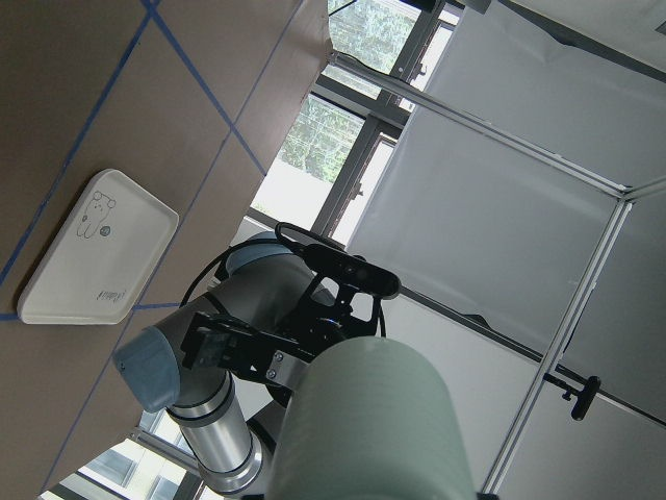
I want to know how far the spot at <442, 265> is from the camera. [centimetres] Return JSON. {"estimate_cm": 270.7}
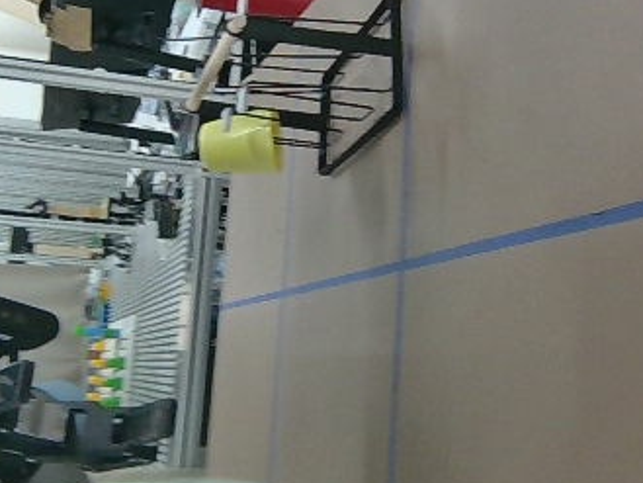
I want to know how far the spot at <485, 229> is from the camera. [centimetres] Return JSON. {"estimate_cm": 70.9}
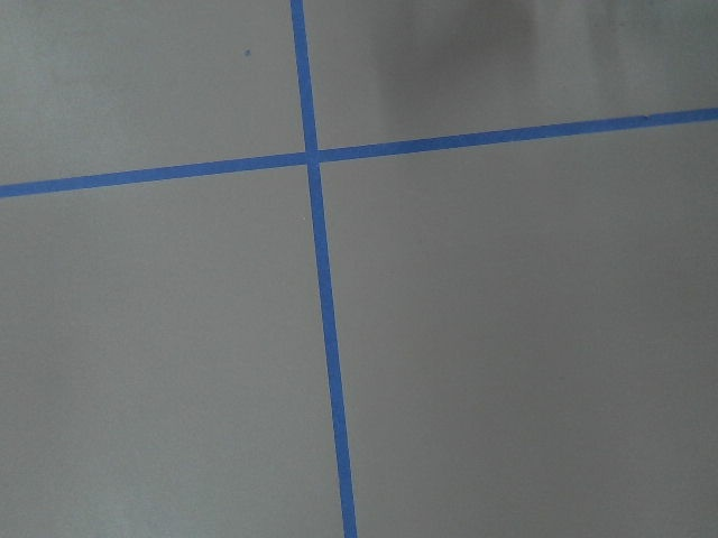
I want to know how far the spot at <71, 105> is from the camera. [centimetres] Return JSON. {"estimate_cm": 42.8}
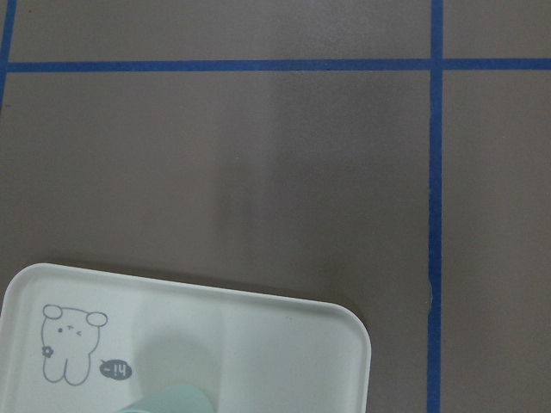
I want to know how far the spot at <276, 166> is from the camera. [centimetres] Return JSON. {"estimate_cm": 34.2}
